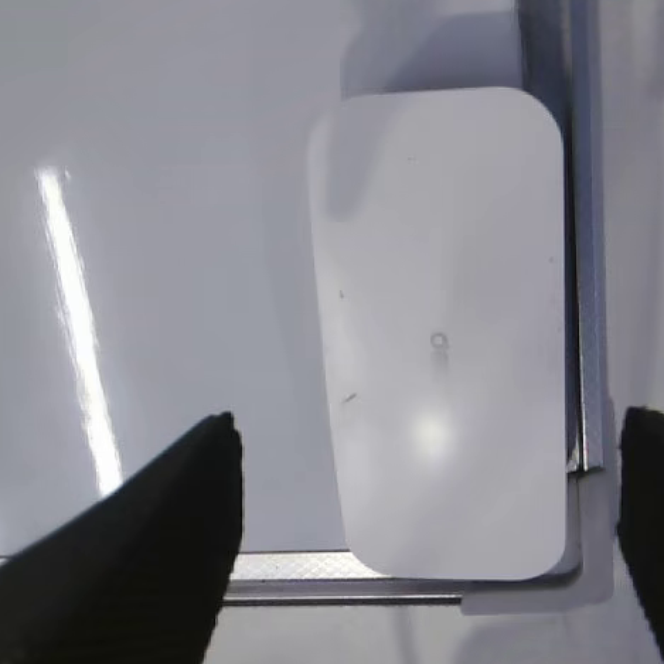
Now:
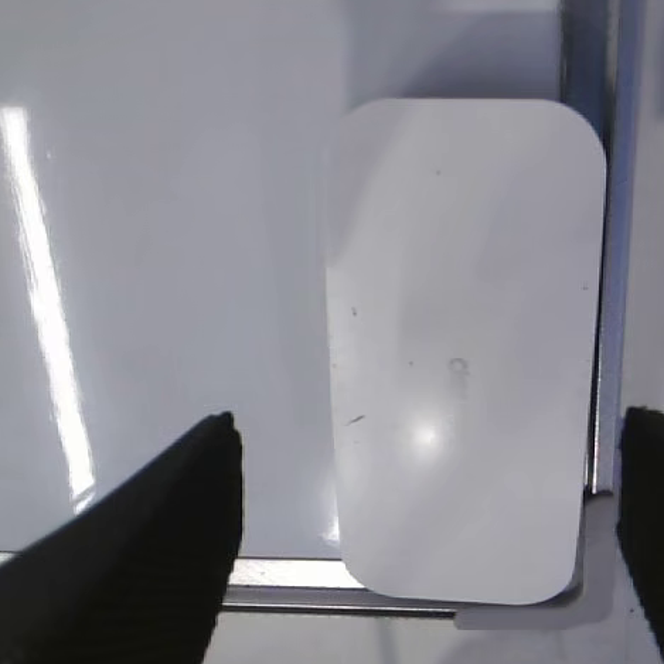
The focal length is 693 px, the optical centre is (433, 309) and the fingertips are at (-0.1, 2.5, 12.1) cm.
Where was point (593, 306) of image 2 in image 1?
[561, 277]
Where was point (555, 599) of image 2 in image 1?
[555, 578]
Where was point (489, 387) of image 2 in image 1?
[470, 363]
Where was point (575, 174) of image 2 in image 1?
[536, 155]
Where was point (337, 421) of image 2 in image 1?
[332, 402]
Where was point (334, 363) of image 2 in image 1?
[327, 345]
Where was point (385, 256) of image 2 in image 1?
[368, 241]
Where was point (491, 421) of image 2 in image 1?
[476, 397]
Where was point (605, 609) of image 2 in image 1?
[606, 588]
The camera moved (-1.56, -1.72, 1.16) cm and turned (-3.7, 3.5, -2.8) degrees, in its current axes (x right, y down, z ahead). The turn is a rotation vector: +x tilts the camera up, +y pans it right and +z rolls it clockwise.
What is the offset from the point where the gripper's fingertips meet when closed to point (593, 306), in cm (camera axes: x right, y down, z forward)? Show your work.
Same point in image 1: (561, 277)
Lens distortion: small
Without the rotation = (561, 277) rotated by (3.7, -3.5, 2.8) degrees = (521, 238)
Shift in x = 521 − 593 = -72 px
Pixels from centre = 521 − 433 = 88 px
Depth = (focal length × move right − pixels from centre × move ahead) ÷ shift = (693 × (-1.56) − 88 × 1.16) ÷ (-72) = (-1081.08 − 102.08) ÷ (-72) = -1183.16 ÷ (-72) = 16.4 cm
Right of the camera = (x − centre x) × depth ÷ focal length = (593 − 433) × 16.4 ÷ 693 = 3.8 cm
Down from the camera = (y − centre y) × depth ÷ focal length = (306 − 309) × 16.4 ÷ 693 = -0.1 cm
Offset = (right, down, depth) − fingertips = (3.8, -0.1, 16.4) − (-0.1, 2.5, 12.1) = (3.9, -2.6, 4.3) cm
If I closed now, would that point be between the fingertips? no
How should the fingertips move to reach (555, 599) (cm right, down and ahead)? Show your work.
Same point in image 1: (555, 578)
Lens distortion: small
Without the rotation = (555, 578) rotated by (3.7, -3.5, 2.8) degrees = (498, 530)
Shift in y = 530 − 599 = -69 px
Pixels from centre = 530 − 309 = 221 px
Depth = (focal length × move down − pixels from centre × move ahead) ÷ shift = (693 × (-1.72) − 221 × 1.16) ÷ (-69) = (-1191.96 − 256.36) ÷ (-69) = -1448.32 ÷ (-69) = 21.0 cm
Right of the camera = (x − centre x) × depth ÷ focal length = (555 − 433) × 21.0 ÷ 693 = 3.7 cm
Down from the camera = (y − centre y) × depth ÷ focal length = (599 − 309) × 21.0 ÷ 693 = 8.8 cm
Offset = (right, down, depth) − fingertips = (3.7, 8.8, 21.0) − (-0.1, 2.5, 12.1) = (3.8, 6.3, 8.9) cm
If I closed now, would that point be between the fingertips? no
